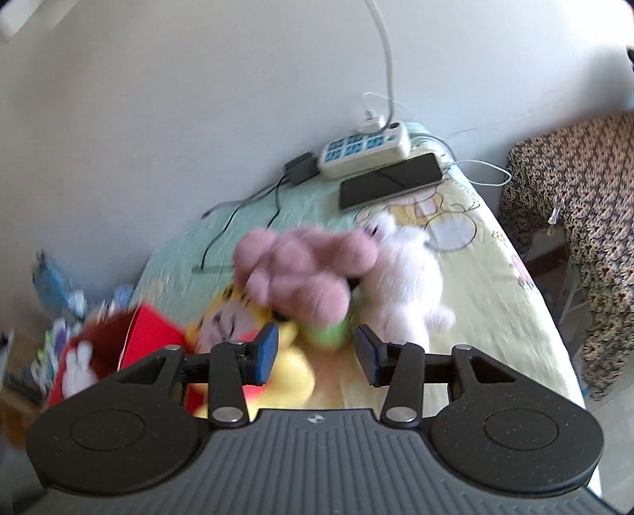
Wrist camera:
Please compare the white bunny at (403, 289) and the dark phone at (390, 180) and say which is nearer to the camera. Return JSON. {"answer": "white bunny"}
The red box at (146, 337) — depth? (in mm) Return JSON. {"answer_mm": 302}
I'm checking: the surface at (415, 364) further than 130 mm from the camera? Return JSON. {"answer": false}
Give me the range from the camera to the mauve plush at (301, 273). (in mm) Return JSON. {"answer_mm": 254}
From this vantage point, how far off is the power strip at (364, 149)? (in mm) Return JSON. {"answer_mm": 486}
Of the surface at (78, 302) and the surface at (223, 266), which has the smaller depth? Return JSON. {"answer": "surface at (223, 266)"}
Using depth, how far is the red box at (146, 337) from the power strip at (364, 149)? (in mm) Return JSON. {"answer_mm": 440}
